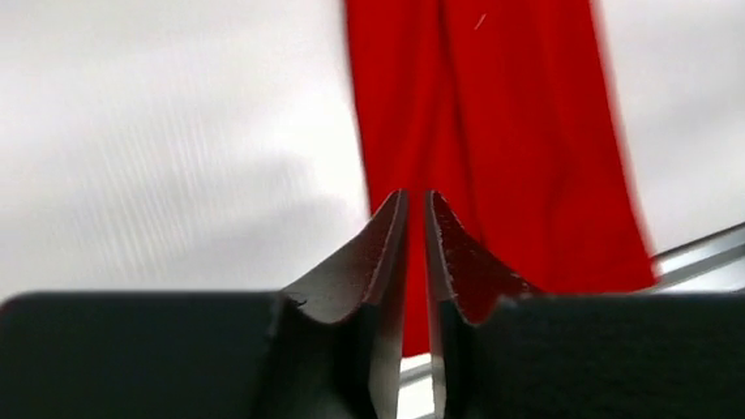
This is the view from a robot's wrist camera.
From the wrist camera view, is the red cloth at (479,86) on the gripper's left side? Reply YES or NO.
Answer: NO
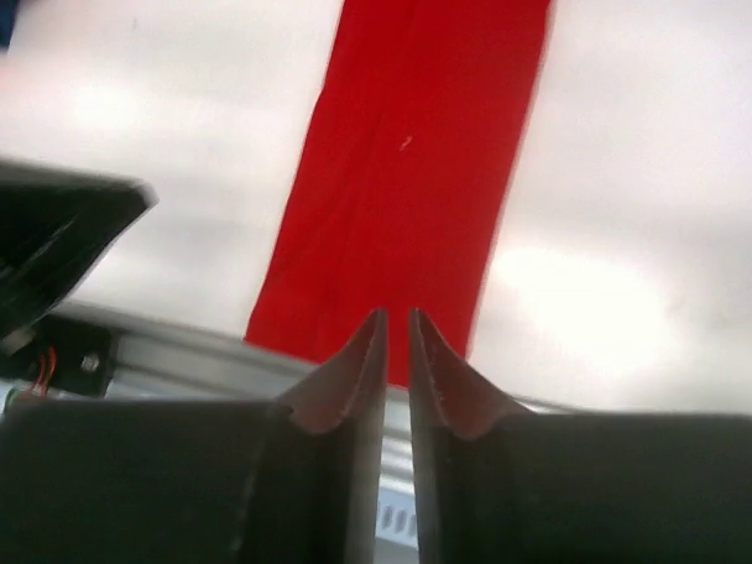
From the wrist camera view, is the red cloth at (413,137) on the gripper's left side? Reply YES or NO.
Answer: NO
